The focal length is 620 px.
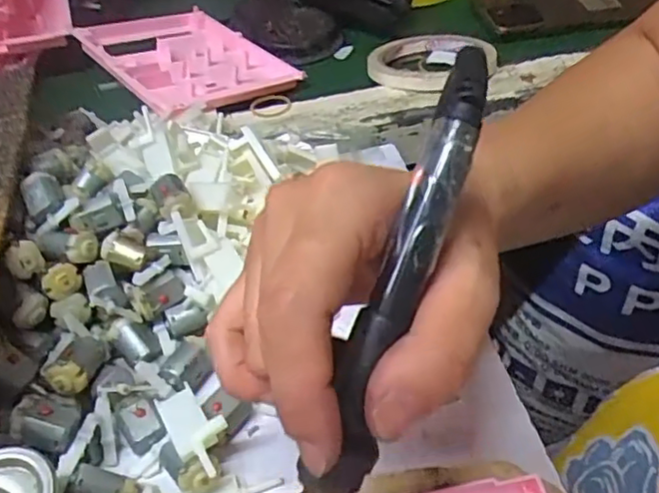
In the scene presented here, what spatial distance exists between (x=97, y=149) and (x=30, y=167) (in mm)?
46

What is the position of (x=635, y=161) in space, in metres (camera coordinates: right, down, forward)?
(0.153, -0.043, 0.316)

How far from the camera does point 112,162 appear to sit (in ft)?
1.28

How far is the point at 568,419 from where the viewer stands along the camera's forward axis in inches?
34.43

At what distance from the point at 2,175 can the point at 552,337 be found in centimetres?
65.8

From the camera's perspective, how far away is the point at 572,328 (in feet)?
2.45

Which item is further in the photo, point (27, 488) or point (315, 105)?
point (315, 105)

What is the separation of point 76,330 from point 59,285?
0.02 m

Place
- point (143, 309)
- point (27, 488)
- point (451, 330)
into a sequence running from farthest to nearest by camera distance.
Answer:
point (143, 309)
point (27, 488)
point (451, 330)

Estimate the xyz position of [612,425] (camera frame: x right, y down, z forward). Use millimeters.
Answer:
(176, 111, 394)

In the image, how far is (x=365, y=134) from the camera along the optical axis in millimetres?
448

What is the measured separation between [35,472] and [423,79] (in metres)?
0.36

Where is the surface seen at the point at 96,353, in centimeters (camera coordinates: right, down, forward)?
(-11.7, 5.4, 31.1)

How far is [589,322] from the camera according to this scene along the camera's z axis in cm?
72.5

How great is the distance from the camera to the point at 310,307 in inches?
6.42

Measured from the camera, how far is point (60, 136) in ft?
1.42

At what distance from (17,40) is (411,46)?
0.33 m

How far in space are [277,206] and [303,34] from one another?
1.299 ft

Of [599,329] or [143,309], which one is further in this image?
[599,329]

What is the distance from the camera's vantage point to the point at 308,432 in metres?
0.17

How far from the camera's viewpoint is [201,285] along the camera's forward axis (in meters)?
0.34

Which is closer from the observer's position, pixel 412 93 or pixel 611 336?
pixel 412 93

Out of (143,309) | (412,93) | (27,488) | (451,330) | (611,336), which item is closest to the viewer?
(451,330)
